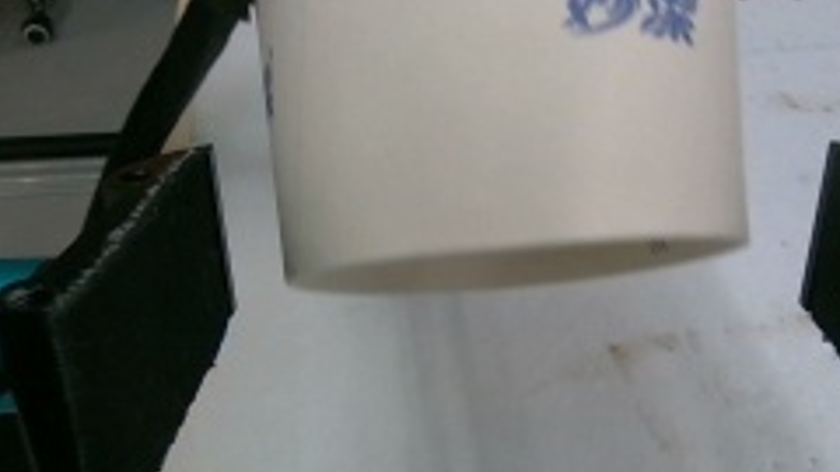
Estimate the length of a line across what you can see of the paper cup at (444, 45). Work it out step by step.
Actual span ≈ 5.4 cm
Endpoints: (262, 55), (734, 31)
Span in pixels = sqrt((734 - 262)^2 + (55 - 31)^2) = 473 px
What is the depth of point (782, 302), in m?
0.261
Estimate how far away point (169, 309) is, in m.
0.086
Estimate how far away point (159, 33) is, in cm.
188.7
